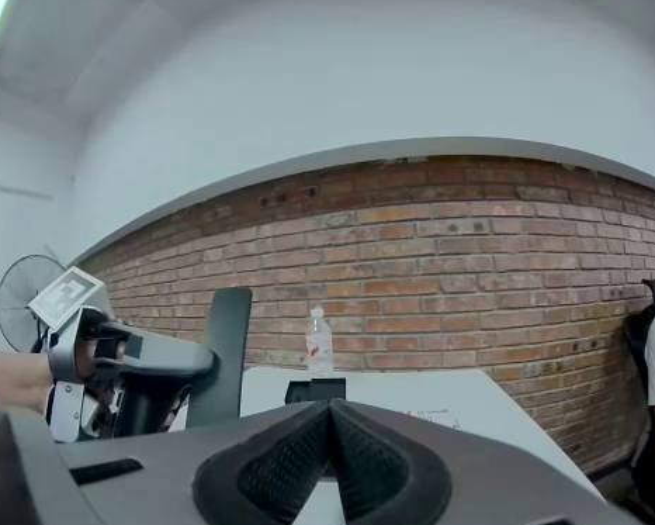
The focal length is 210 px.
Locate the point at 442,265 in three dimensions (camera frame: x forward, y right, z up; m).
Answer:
(0.617, 0.356, -0.001)

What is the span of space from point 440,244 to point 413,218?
0.12 m

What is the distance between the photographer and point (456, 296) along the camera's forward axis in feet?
1.94

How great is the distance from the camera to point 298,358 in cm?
70.0

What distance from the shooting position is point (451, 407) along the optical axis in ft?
1.06

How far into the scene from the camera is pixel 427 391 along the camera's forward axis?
0.45 metres

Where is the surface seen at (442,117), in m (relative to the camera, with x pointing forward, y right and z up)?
(0.531, 0.326, 0.432)

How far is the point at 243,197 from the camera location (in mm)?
842

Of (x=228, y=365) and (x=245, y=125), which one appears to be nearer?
(x=228, y=365)

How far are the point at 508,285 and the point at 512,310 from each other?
0.08m

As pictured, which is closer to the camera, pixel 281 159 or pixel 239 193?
pixel 281 159

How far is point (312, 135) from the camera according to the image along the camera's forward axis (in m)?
0.63

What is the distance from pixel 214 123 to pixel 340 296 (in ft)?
2.78

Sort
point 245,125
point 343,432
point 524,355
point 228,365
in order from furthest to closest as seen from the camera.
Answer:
point 245,125 → point 524,355 → point 228,365 → point 343,432

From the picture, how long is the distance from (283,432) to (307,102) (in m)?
0.84

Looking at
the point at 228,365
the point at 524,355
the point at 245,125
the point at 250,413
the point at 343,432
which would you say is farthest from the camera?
the point at 245,125

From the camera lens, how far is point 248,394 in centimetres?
50.9

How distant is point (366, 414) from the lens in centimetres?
8.1

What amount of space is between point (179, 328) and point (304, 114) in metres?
1.05

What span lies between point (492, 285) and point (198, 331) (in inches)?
45.71

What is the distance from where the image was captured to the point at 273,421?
74 mm

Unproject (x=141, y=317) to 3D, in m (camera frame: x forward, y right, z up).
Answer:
(0.990, -1.103, -0.283)

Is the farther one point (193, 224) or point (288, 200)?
point (193, 224)
